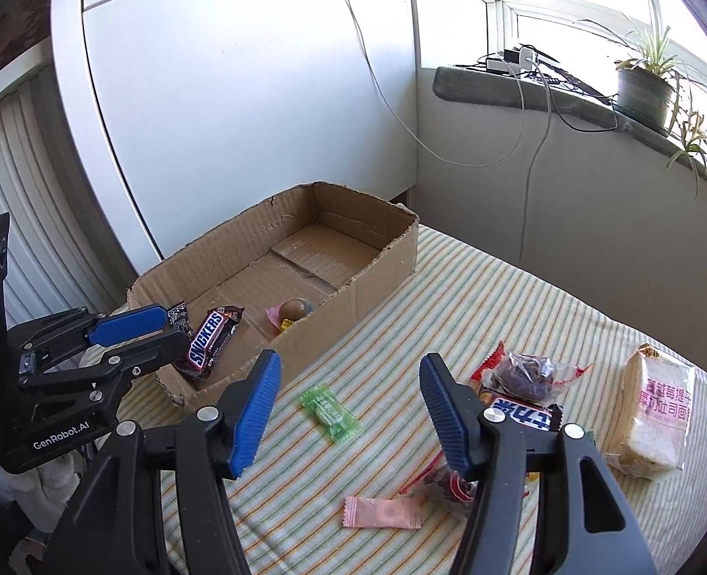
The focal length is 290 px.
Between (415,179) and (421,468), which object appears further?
(415,179)

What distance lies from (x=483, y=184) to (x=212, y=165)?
1.805 ft

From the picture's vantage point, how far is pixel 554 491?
0.049 metres

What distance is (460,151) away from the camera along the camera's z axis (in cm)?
58.3

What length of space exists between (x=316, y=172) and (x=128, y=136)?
32.3 cm

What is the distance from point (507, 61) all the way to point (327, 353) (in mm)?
696

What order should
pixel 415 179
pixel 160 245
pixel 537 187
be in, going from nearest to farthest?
pixel 160 245, pixel 537 187, pixel 415 179

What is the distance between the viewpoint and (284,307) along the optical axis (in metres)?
0.259

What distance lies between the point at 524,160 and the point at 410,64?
0.328 m

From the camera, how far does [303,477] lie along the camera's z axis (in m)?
0.167

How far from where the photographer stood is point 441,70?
489 millimetres

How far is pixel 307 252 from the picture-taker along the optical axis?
0.335 meters

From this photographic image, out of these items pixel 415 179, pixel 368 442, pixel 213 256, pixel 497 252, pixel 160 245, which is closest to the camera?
pixel 368 442

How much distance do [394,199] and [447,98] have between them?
31.0cm

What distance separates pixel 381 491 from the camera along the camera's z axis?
0.518ft

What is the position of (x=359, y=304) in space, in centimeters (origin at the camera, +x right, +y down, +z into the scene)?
(0.5, 1.4, 24.3)

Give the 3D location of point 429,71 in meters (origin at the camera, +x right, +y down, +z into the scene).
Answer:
(0.174, -0.484, 0.508)

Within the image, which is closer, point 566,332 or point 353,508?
point 353,508

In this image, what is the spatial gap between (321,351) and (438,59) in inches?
28.72

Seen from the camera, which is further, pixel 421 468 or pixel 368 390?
pixel 368 390

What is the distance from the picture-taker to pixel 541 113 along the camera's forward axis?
40.0 cm

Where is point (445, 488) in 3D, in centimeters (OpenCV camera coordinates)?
(5.4, 11.7, 13.4)

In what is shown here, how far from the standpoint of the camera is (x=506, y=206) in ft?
1.875
